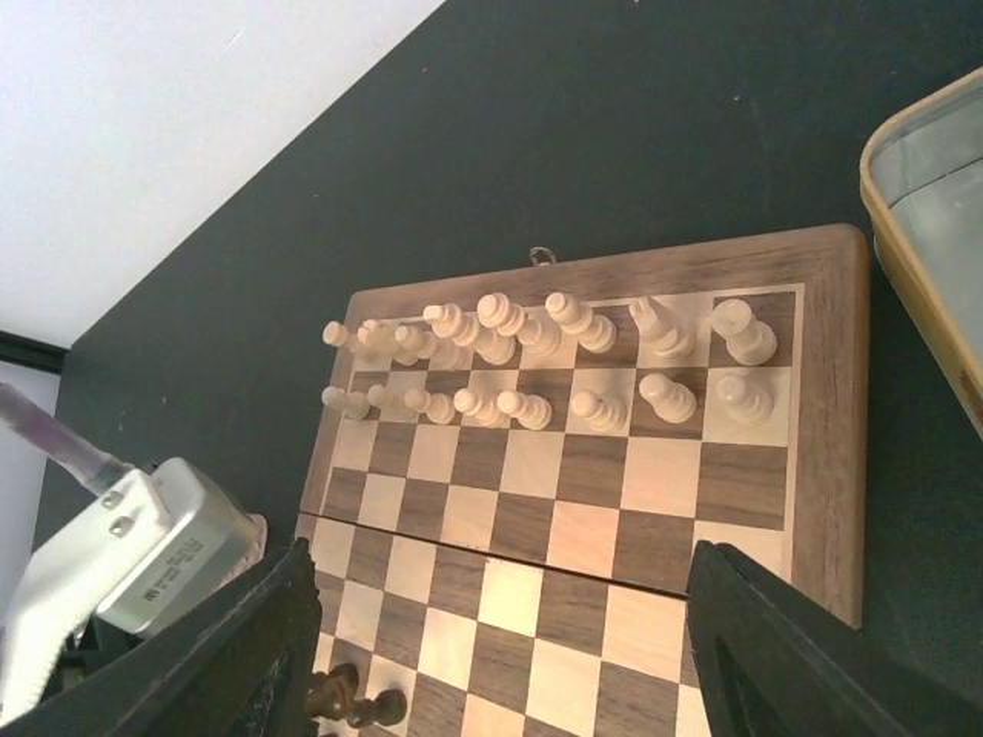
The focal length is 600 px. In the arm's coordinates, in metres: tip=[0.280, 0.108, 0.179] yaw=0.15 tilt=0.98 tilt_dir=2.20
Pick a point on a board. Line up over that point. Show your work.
Board: at (569, 499)
Going straight down, the gripper lands at: (761, 596)
Error right in the image: about -0.067 m
Error up in the image: about 0.039 m
Image right, in the arm's axes = (cos(yaw), sin(yaw)) = (cos(0.15), sin(0.15)) = (0.989, 0.149)
Image up, in the arm's axes = (-sin(yaw), cos(yaw)) = (-0.149, 0.989)
Move = error right * image right + error up * image up = -0.067 * (0.989, 0.149) + 0.039 * (-0.149, 0.989) = (-0.072, 0.029) m
New position = tip + move = (0.280, 0.108) + (-0.072, 0.029) = (0.208, 0.137) m
Length of the move = sqrt((-0.072)^2 + 0.029^2) = 0.078 m
Lined up before the move (within 0.02 m)? 0.078 >= 0.02, so no
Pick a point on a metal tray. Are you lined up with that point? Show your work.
Metal tray: at (923, 157)
Going straight down, the gripper lands at: (761, 596)
Error right in the image: about 0.084 m
Error up in the image: about 0.142 m
Image right, in the arm's axes = (cos(yaw), sin(yaw)) = (cos(0.15), sin(0.15)) = (0.989, 0.149)
Image up, in the arm's axes = (-sin(yaw), cos(yaw)) = (-0.149, 0.989)
Move = error right * image right + error up * image up = 0.084 * (0.989, 0.149) + 0.142 * (-0.149, 0.989) = (0.062, 0.153) m
New position = tip + move = (0.280, 0.108) + (0.062, 0.153) = (0.342, 0.261) m
Length of the move = sqrt(0.062^2 + 0.153^2) = 0.165 m
Lined up (within 0.02 m)? 0.165 >= 0.02, so no
